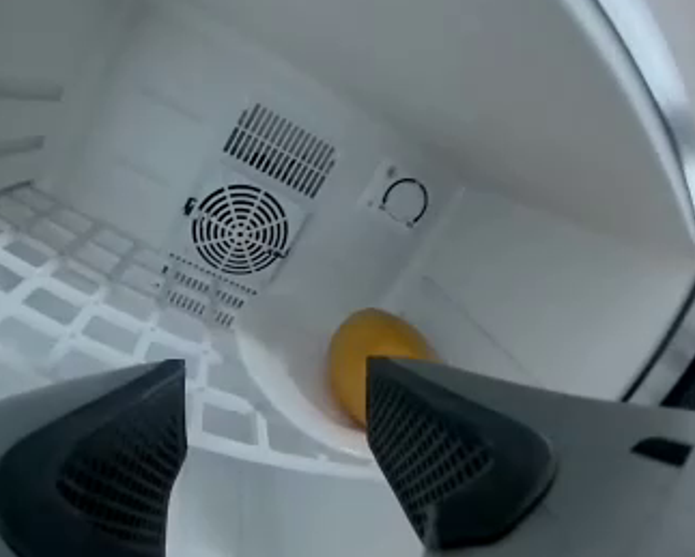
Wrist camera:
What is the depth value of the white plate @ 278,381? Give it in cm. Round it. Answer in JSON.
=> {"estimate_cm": 20}
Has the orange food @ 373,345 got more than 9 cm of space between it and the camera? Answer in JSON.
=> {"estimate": true}
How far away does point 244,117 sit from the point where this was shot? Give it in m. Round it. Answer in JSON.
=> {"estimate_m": 0.21}
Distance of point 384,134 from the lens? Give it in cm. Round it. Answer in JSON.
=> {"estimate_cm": 25}
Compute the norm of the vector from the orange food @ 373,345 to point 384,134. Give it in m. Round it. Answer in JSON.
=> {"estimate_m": 0.17}
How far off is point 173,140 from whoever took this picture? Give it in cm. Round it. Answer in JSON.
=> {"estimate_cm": 20}
